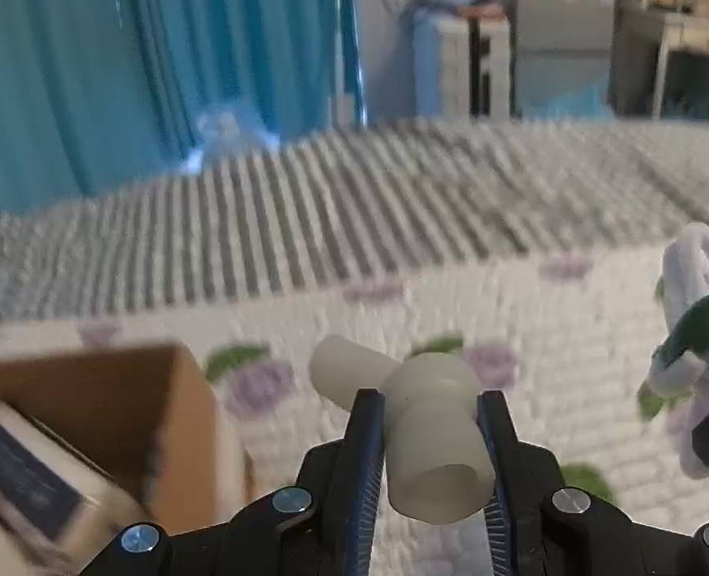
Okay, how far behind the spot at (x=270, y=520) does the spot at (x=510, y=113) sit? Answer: 158.9 cm.
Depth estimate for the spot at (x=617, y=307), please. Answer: 31.7 cm.
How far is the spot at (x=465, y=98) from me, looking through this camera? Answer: 161.5 cm.
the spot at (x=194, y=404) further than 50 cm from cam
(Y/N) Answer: N.
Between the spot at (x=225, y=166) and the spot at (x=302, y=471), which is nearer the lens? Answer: The spot at (x=302, y=471).
